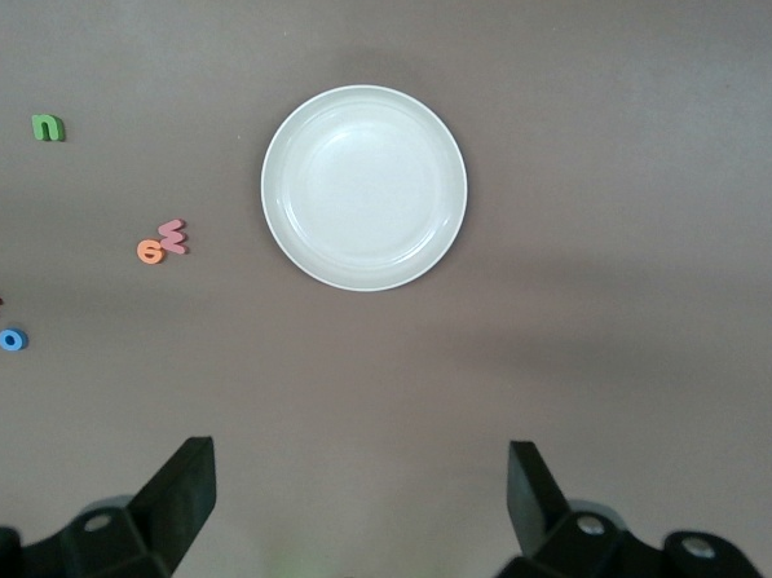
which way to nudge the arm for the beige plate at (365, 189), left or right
Left.
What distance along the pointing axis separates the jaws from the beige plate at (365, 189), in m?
About 0.353 metres.
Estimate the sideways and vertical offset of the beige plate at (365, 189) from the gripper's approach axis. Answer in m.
0.020 metres left; 0.100 metres up.
